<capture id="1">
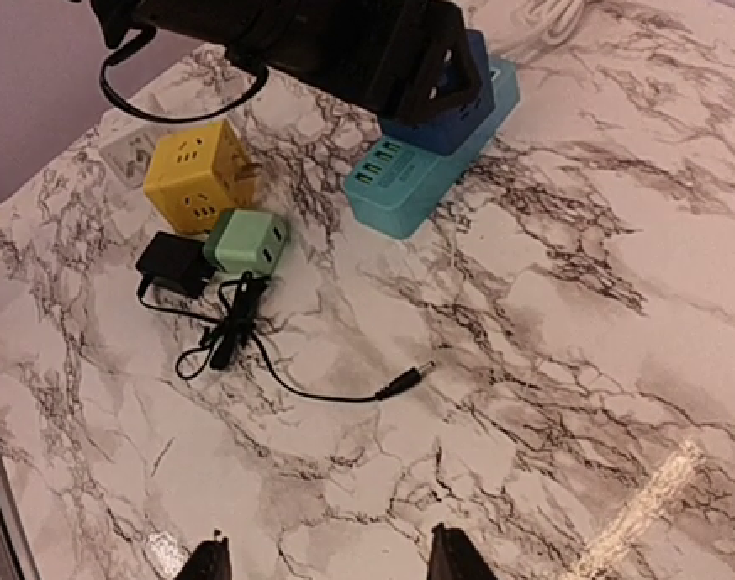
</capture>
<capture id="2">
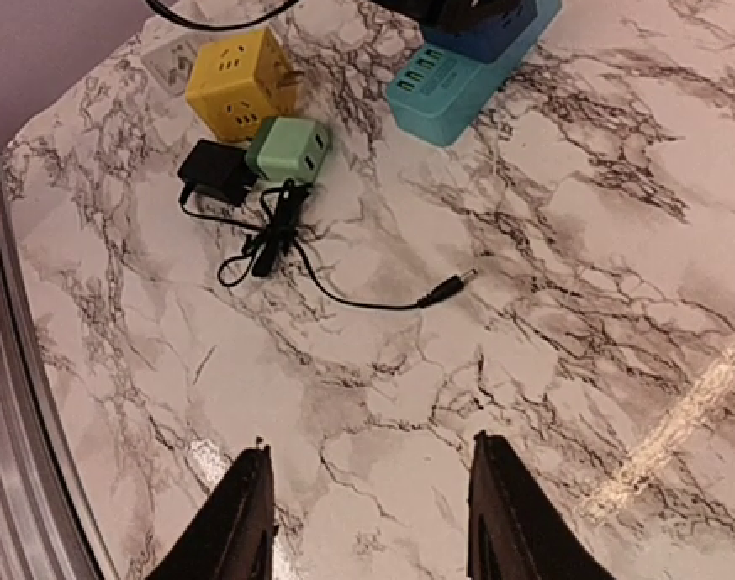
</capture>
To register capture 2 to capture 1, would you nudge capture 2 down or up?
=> down
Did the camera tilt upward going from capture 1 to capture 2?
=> no
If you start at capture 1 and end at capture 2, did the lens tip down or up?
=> down
